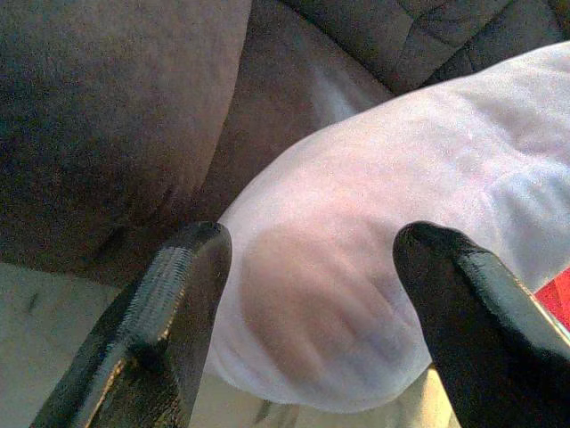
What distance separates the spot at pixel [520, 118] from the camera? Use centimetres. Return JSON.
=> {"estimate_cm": 17.4}
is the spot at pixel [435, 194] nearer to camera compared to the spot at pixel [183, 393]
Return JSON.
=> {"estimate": false}
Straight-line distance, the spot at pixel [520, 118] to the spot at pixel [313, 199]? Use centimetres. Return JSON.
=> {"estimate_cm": 11.5}
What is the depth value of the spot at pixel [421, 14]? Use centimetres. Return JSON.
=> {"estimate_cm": 69.4}
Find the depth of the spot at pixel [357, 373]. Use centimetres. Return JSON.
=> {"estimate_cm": 12.1}
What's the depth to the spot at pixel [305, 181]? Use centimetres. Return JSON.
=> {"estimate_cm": 16.2}
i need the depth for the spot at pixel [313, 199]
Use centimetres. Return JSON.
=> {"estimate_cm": 14.7}
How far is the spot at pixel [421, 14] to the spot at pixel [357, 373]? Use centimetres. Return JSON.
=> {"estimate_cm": 76.1}
